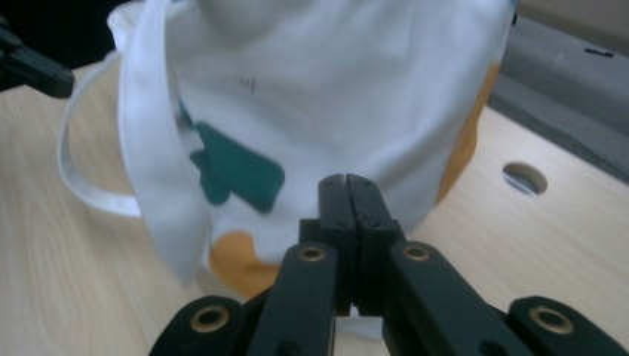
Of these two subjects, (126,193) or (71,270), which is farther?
(126,193)

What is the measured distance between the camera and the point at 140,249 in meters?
0.31

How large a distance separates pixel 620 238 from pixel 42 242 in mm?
597

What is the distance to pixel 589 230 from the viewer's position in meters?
0.34

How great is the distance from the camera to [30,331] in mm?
267

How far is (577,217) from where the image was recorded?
35.5 cm

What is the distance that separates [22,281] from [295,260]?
35.4 centimetres

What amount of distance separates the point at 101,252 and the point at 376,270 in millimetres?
325

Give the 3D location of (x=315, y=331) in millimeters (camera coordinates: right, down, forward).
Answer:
(0, 24, 51)

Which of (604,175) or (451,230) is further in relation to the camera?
(604,175)

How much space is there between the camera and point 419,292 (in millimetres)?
59

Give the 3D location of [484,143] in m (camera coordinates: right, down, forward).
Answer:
(0.227, -0.048, 0.425)

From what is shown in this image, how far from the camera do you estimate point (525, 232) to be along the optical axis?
1.122 ft

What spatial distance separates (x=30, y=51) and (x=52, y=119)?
0.662 ft

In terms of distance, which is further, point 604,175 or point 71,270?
point 604,175

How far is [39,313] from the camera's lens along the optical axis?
276 millimetres

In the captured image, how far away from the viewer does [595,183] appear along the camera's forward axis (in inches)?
15.22
